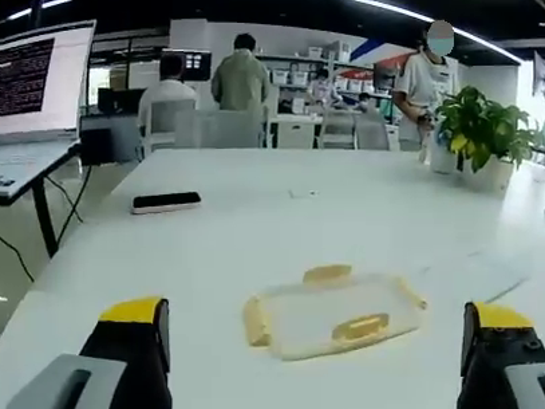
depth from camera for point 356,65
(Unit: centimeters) 461
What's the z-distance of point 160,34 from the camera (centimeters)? 429
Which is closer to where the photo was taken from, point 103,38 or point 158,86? point 158,86
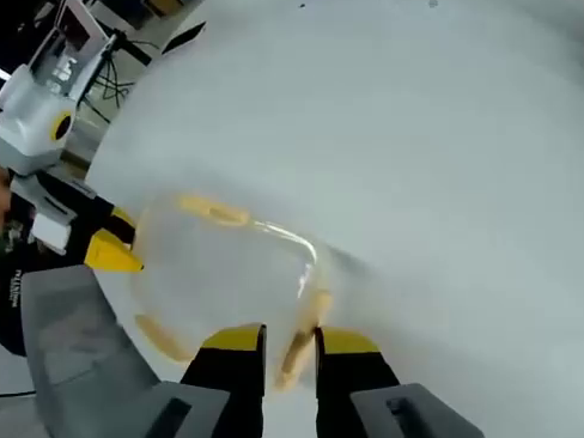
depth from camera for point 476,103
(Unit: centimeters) 17
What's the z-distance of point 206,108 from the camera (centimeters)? 32
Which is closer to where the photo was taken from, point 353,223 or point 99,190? point 353,223
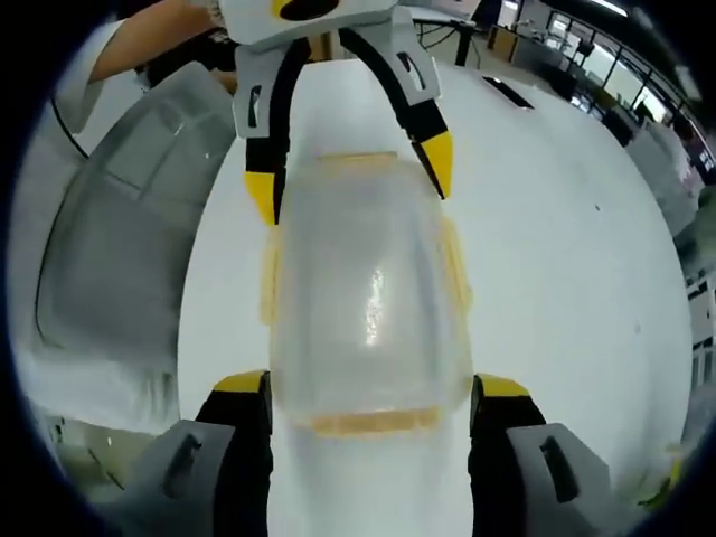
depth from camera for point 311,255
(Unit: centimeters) 16
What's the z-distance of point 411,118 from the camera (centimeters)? 11
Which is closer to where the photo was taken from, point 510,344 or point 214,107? point 510,344
